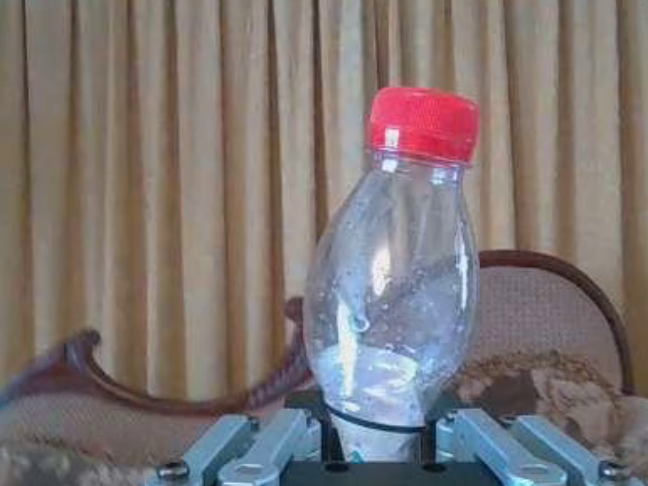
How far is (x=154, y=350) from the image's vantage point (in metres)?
2.25

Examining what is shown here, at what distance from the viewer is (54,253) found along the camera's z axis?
229.2cm

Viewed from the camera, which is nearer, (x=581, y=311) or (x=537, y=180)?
(x=581, y=311)

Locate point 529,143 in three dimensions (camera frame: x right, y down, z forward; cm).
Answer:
(68.3, -33.0, 217.8)

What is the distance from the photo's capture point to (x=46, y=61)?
231.5 cm

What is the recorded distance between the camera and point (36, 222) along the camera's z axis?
2.30 metres

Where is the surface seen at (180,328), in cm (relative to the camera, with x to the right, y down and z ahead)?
(-48.5, 29.3, 225.0)

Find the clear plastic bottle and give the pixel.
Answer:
[393, 293]

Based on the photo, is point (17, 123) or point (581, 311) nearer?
point (581, 311)

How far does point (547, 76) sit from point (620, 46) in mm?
256

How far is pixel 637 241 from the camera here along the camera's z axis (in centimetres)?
213.4

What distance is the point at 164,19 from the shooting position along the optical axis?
227.6cm

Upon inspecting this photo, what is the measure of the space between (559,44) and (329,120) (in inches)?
31.88

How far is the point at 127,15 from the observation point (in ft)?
7.54

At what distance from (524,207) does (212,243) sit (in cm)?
104.2

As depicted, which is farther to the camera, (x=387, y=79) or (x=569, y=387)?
(x=387, y=79)

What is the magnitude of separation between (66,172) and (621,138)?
6.165ft

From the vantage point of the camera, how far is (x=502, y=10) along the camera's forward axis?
2.20m
